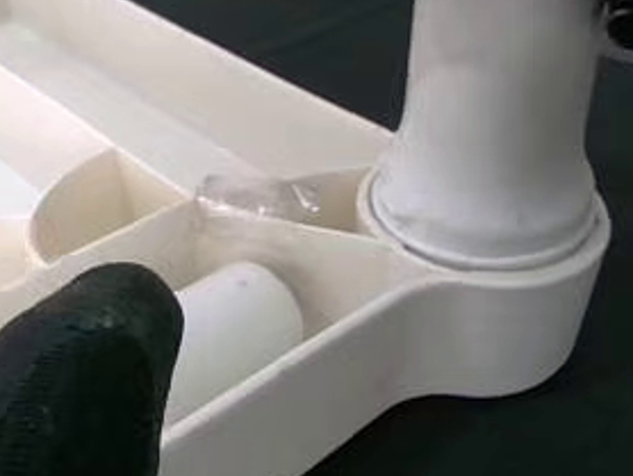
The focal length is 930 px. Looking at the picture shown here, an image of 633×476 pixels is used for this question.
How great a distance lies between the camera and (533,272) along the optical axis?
0.691ft

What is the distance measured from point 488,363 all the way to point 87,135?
4.89 inches

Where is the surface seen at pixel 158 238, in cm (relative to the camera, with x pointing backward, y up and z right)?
(-22.3, 0.0, -3.7)

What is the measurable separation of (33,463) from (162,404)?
0.027 meters

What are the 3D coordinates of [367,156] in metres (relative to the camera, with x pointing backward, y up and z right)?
(-0.259, 0.023, 0.014)

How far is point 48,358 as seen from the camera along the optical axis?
79 mm

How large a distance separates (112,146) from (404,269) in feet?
0.286

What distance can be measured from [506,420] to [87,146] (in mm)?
134

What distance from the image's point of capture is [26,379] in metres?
0.076

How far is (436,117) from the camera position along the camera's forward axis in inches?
7.70

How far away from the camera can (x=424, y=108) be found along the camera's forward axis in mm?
198

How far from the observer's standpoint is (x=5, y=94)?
295mm

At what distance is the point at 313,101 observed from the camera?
0.879ft

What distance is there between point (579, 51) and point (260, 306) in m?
0.089

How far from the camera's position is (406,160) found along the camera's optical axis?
8.23 inches

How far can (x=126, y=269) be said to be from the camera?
0.101 m

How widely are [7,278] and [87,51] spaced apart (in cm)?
15.4

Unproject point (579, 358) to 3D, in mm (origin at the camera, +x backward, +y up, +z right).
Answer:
(-251, -32, 71)
